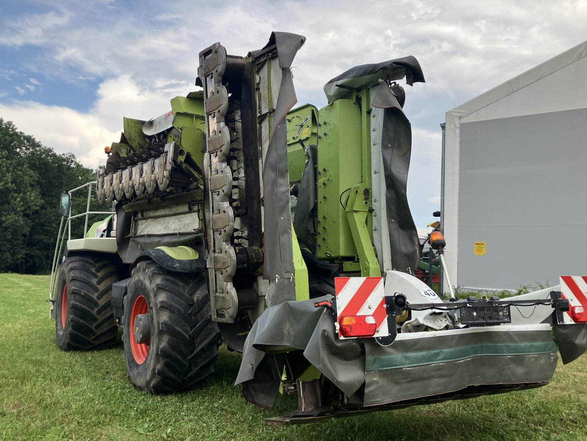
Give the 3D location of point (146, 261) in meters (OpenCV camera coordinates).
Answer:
(-1.31, 0.37, 4.86)

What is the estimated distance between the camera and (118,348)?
7138mm

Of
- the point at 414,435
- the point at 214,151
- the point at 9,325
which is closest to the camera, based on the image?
the point at 414,435

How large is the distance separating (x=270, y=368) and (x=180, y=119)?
2638 millimetres

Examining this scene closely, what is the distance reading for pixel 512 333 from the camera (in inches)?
128

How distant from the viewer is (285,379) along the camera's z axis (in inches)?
125

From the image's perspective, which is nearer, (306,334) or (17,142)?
(306,334)

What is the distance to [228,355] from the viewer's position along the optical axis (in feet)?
20.1

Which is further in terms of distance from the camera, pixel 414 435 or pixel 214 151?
pixel 214 151

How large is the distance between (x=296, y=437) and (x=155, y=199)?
119 inches

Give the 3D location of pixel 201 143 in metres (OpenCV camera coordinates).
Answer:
(-0.84, -0.71, 4.96)

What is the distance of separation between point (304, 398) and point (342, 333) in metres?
0.56

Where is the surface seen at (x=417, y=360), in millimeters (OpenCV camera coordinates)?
(673, 760, 2930)

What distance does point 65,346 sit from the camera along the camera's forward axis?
22.4 ft

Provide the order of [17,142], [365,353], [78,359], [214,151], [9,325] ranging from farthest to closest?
[17,142] > [9,325] > [78,359] > [214,151] > [365,353]

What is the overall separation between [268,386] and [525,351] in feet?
5.14

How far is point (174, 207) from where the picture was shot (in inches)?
210

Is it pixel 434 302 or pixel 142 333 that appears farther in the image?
pixel 142 333

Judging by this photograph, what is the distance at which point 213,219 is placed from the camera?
4.21m

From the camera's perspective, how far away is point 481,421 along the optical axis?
3748 millimetres

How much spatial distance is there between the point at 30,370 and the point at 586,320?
200 inches

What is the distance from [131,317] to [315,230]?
6.09ft

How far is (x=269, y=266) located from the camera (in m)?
4.05
